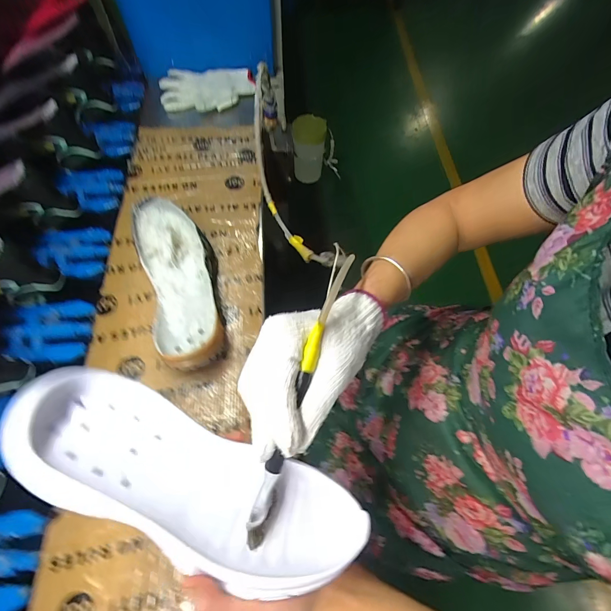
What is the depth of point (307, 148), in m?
0.74
